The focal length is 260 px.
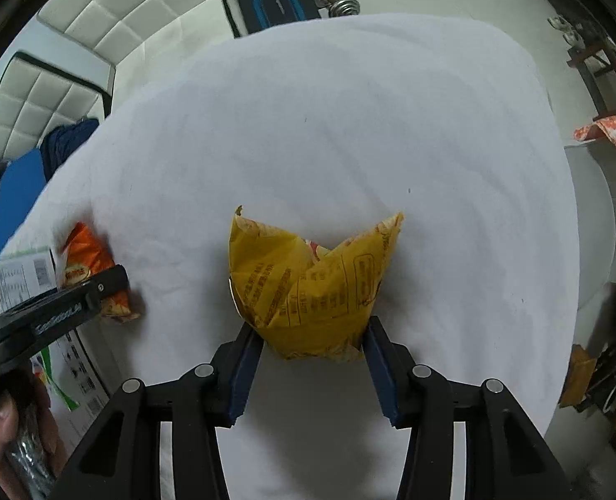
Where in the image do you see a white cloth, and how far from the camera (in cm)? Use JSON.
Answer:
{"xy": [355, 119], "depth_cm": 11.8}

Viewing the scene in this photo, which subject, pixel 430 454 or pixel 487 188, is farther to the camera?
pixel 487 188

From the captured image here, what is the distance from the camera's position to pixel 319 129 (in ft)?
0.40

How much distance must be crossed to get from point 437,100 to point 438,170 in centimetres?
4.2

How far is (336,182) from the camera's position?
0.407 ft

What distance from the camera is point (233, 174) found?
0.13 meters

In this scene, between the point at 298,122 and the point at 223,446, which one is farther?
the point at 223,446

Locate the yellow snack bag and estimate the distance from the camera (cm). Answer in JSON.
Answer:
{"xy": [314, 280], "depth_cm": 8.2}

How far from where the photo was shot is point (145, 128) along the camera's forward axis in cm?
13.5

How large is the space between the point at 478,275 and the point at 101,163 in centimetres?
27.1

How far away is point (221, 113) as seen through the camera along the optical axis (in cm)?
12.7

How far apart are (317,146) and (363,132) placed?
0.03m

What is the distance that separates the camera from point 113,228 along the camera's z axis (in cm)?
14.9

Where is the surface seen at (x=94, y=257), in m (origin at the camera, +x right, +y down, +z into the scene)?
(-0.160, 0.005, 0.142)

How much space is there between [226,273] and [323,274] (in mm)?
76

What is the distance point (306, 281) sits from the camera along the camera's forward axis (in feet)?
0.27

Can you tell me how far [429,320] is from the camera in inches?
4.87

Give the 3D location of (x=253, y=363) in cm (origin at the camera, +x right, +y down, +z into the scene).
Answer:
(-2.2, 4.4, 9.1)

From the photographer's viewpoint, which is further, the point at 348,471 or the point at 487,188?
the point at 348,471
